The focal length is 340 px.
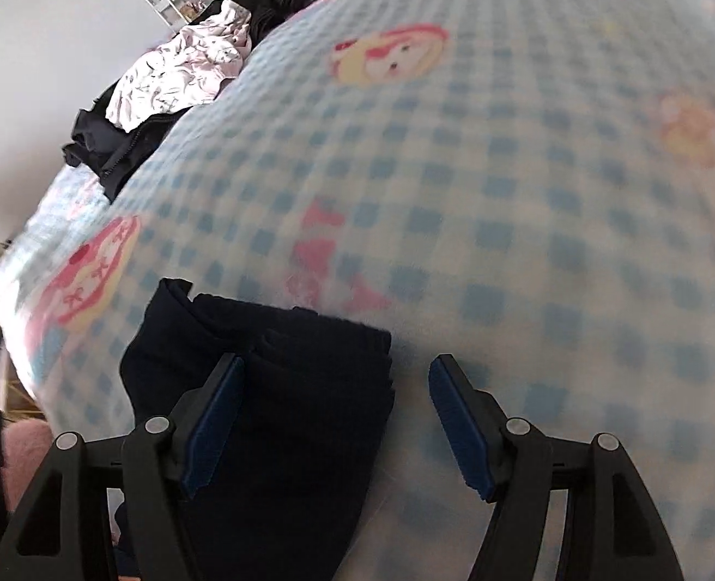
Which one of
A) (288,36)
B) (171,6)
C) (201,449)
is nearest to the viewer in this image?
(201,449)

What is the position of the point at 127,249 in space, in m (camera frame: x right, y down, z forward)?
(-0.185, -0.031, 0.222)

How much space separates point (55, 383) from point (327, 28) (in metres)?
0.463

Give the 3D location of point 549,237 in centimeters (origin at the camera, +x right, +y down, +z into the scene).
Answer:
(7.7, -2.0, 11.7)

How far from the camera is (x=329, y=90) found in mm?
232

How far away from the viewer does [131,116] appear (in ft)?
1.272

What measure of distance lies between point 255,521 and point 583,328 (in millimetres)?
136

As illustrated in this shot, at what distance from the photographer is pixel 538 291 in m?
0.111

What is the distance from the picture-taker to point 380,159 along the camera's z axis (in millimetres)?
171

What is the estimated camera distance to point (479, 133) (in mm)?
153

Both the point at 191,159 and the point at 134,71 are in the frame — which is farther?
the point at 134,71

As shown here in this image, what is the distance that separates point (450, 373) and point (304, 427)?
0.165ft

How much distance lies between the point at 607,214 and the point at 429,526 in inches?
5.51

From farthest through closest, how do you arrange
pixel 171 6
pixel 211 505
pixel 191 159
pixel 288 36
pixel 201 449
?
pixel 171 6
pixel 288 36
pixel 191 159
pixel 211 505
pixel 201 449

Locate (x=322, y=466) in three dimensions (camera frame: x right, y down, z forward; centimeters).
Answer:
(-1.1, 6.1, 10.3)

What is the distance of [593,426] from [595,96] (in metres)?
0.177

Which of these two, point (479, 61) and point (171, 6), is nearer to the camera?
point (479, 61)

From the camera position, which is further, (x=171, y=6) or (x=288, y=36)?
(x=171, y=6)

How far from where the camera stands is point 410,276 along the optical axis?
0.442 ft

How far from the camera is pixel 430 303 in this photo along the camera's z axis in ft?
0.415

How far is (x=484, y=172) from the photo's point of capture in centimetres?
14.2

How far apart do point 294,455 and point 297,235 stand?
109 millimetres

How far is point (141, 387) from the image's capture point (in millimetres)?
112
